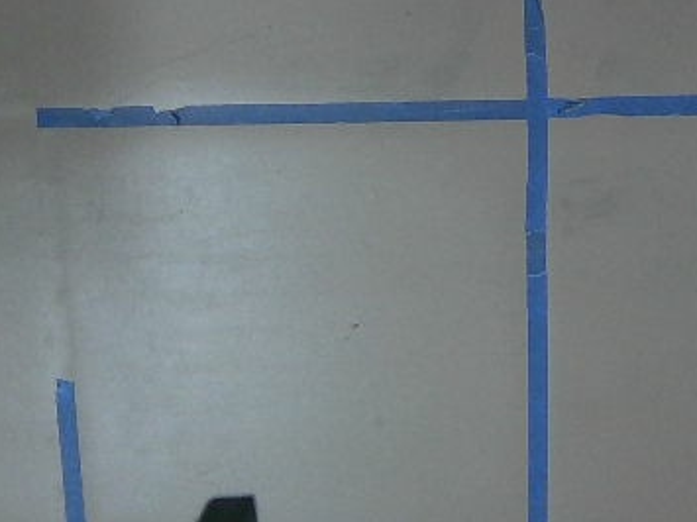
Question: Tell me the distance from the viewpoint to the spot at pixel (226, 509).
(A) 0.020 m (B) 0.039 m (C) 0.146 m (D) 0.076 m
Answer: C

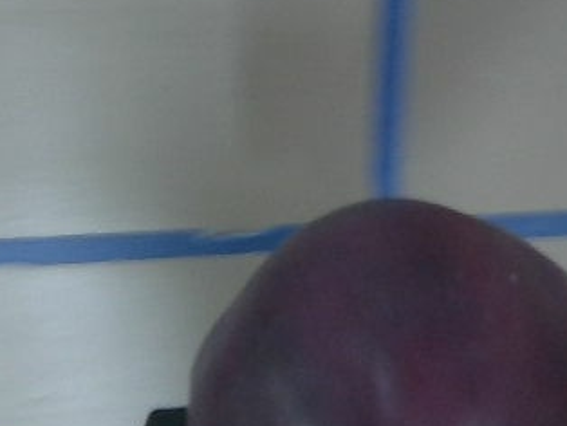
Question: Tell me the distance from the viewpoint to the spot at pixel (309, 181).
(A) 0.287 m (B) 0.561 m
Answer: A

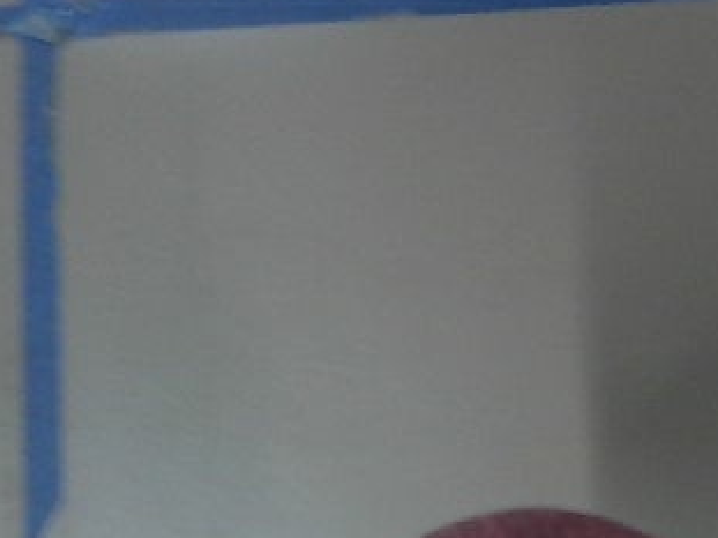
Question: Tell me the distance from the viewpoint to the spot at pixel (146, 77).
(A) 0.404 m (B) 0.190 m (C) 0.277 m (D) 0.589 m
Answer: C

